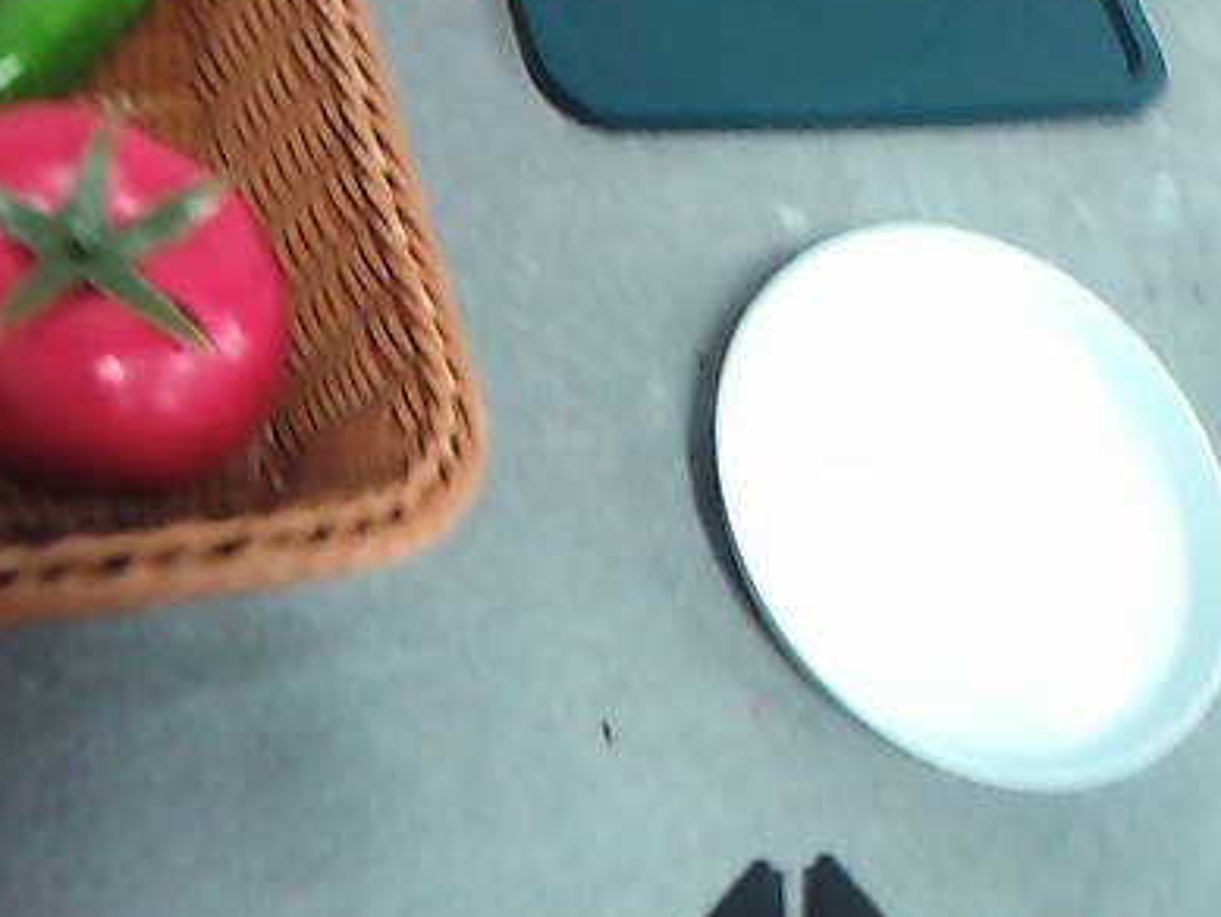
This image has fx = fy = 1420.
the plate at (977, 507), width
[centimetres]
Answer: 19.1 centimetres
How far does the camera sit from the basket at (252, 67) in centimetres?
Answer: 36.2 centimetres
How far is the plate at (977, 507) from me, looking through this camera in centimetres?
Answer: 45.4 centimetres
